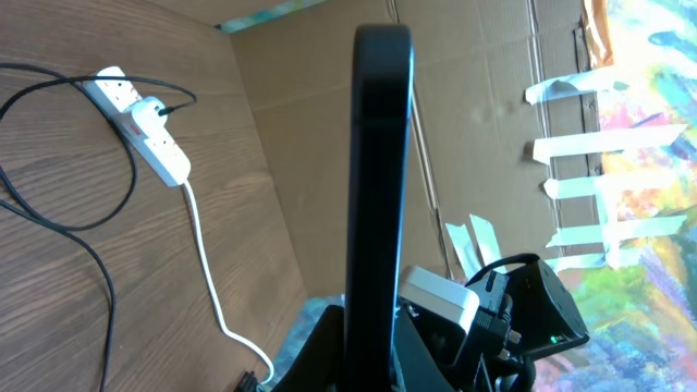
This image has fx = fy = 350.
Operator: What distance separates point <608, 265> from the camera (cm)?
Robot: About 95.1 cm.
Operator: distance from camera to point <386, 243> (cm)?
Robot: About 6.2 cm.
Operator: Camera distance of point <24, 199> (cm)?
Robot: About 39.5 cm.
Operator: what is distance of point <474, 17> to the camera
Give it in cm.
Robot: About 84.7 cm.
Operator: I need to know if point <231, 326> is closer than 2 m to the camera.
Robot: Yes.
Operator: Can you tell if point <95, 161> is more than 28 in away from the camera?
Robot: No.
